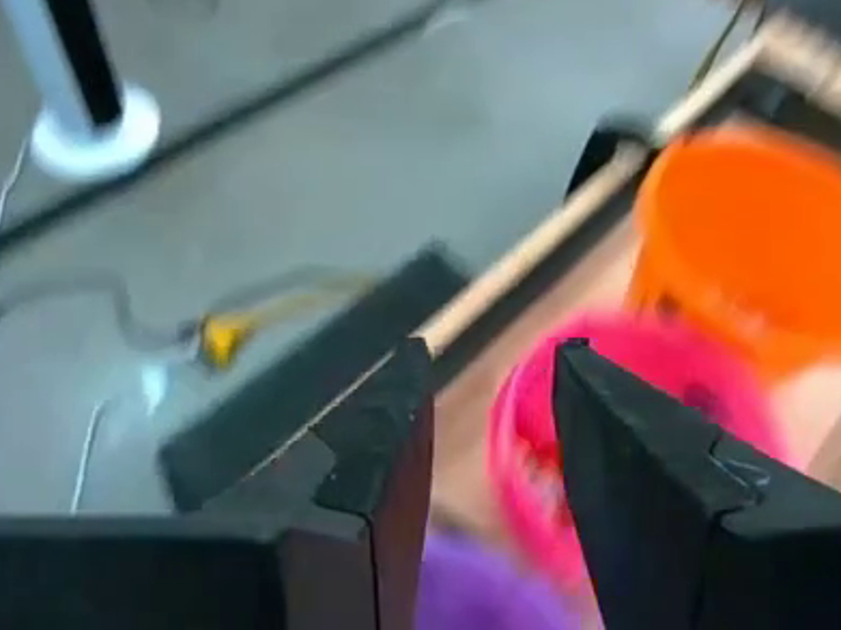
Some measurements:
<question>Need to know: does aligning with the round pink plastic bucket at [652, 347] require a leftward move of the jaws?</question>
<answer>no</answer>
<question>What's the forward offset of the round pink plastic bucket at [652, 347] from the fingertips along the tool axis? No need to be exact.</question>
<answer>0.26 meters</answer>
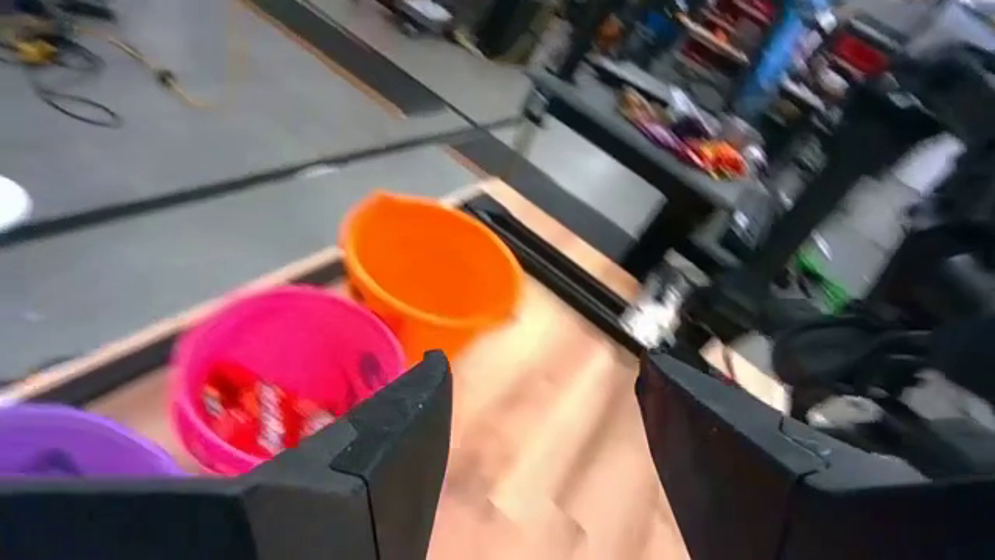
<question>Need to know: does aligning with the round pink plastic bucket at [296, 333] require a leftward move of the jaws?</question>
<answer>yes</answer>
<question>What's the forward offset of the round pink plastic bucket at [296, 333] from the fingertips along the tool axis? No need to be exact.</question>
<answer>0.26 meters</answer>
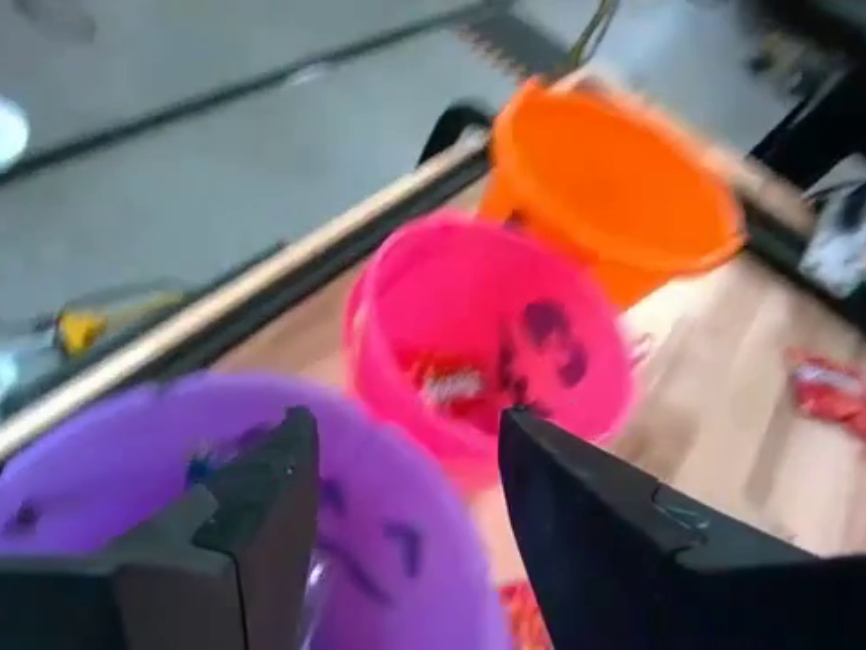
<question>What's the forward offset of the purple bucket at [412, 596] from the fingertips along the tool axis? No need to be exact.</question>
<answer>0.09 meters</answer>
